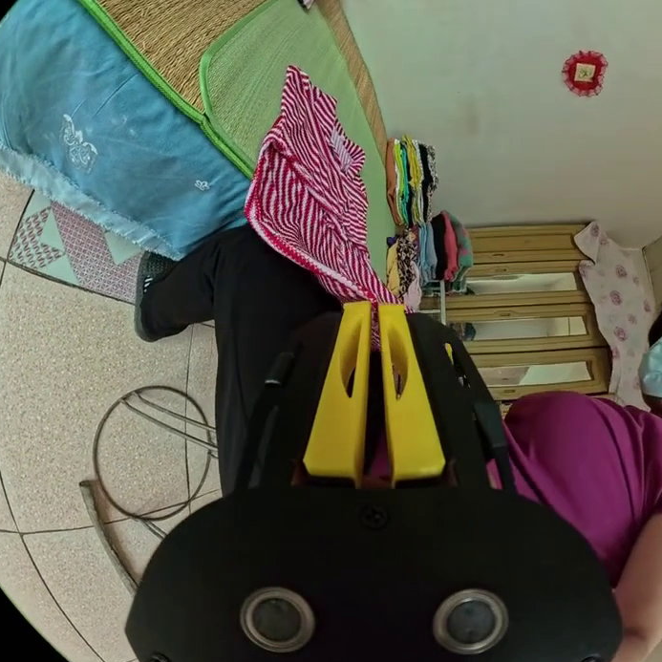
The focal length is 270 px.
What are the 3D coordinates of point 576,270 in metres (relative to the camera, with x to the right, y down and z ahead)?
(2.415, -0.580, 1.898)

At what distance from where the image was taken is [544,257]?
81.00 inches

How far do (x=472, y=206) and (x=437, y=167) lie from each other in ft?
2.163

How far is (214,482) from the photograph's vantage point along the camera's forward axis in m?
1.067

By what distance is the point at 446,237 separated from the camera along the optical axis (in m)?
1.972

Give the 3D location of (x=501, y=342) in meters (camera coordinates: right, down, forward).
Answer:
(1.573, 0.125, 2.181)

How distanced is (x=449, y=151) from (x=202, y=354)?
79.57 inches

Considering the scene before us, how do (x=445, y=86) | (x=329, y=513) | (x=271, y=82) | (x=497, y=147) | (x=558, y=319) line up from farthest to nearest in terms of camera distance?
(x=558, y=319)
(x=497, y=147)
(x=445, y=86)
(x=271, y=82)
(x=329, y=513)

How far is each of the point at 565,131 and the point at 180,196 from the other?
7.370 feet

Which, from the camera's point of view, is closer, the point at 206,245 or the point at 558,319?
the point at 206,245

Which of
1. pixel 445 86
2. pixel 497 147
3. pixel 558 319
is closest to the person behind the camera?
pixel 445 86

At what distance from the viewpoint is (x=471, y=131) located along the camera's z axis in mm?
1327

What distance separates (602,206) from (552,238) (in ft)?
2.189

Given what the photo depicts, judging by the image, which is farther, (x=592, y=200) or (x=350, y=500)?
(x=592, y=200)

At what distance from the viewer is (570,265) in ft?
6.325

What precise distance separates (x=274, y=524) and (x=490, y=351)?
8.606 ft

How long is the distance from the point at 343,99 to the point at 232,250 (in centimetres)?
84.4

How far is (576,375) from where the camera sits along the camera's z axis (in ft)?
5.921

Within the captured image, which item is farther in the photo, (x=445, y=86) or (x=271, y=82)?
(x=445, y=86)

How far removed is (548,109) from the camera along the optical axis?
3.088ft

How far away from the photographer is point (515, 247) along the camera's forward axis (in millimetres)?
2200

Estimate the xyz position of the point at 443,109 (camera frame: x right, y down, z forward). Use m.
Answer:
(0.645, -1.380, 1.217)

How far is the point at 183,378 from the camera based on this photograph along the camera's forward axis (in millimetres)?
1013
